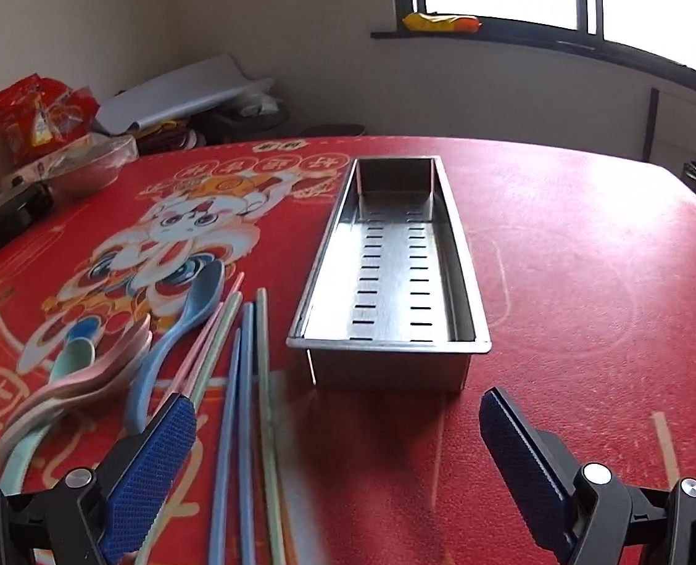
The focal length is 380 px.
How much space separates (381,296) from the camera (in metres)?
0.267

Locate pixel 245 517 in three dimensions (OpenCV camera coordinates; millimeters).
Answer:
(-45, 106, 144)

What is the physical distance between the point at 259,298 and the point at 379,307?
84 millimetres

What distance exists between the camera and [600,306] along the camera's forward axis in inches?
9.39

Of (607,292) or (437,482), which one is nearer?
(437,482)

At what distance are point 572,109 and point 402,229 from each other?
1178 mm

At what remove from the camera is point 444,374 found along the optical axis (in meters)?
0.185

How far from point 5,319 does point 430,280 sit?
42.8cm

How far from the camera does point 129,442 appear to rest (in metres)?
0.078

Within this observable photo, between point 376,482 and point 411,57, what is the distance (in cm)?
129.8

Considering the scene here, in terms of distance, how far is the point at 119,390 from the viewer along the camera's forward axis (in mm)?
193

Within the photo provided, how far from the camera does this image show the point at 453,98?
1.166 m

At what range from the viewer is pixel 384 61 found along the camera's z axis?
1.142m

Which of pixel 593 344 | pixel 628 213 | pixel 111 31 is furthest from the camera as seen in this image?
pixel 111 31

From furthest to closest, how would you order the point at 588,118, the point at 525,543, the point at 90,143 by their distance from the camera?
the point at 588,118, the point at 90,143, the point at 525,543

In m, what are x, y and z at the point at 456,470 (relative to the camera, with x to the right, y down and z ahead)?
(0.052, 0.087, 0.158)

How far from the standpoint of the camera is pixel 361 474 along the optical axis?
0.162m

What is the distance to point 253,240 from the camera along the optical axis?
0.354 m

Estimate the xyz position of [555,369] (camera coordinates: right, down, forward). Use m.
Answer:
(0.124, 0.050, 0.199)

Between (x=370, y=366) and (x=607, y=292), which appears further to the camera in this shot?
(x=607, y=292)

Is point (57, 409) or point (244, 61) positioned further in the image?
point (244, 61)

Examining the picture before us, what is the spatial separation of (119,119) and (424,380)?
3.682ft

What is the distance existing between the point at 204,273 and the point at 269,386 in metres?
0.116
